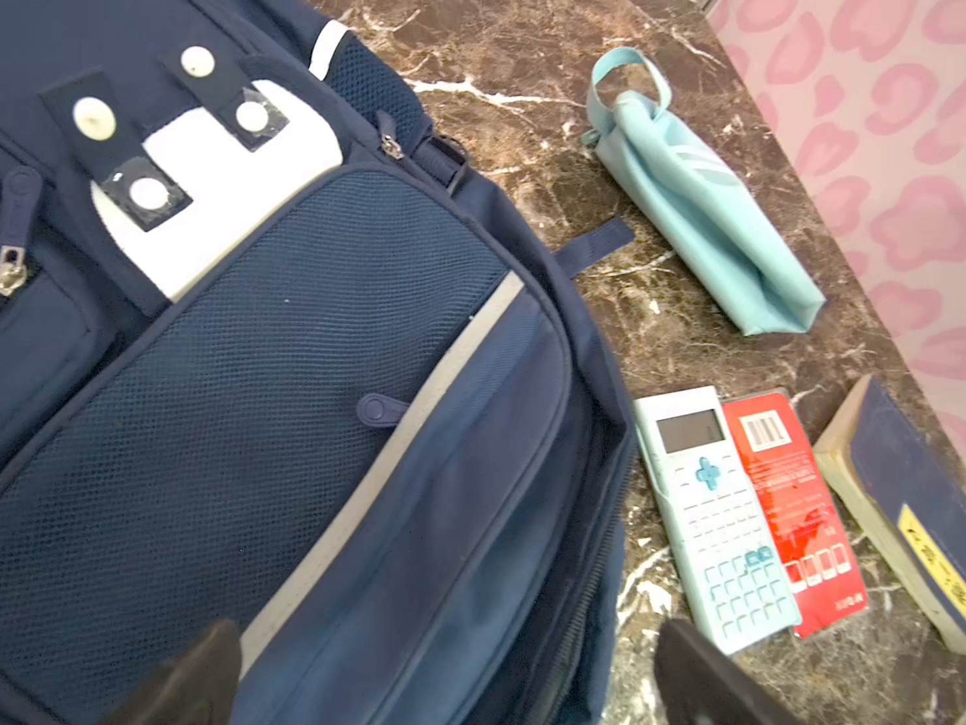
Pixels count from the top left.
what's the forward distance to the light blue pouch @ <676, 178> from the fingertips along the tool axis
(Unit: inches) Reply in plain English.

The forward distance from the fingertips along the gripper's axis to the light blue pouch @ <676, 178> is 12.5 in.

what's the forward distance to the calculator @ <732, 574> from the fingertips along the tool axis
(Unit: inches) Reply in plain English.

The forward distance from the fingertips along the gripper's axis to the calculator @ <732, 574> is 5.8 in.

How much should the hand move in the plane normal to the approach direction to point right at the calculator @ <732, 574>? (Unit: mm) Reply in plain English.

In the gripper's frame, pointing the fingers straight at the calculator @ <732, 574> calls for a shift of 196 mm to the right and 145 mm down.

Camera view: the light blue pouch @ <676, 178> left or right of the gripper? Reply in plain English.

Aligning the TCP with the light blue pouch @ <676, 178> requires a shift to the right.

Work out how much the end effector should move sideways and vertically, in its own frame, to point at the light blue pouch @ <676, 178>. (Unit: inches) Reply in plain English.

The sideways and vertical offset from the gripper's axis to the light blue pouch @ <676, 178> is 7.4 in to the right and 2.9 in up.

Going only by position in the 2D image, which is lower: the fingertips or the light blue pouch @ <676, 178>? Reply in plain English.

In the 2D image, the fingertips appear lower than the light blue pouch @ <676, 178>.

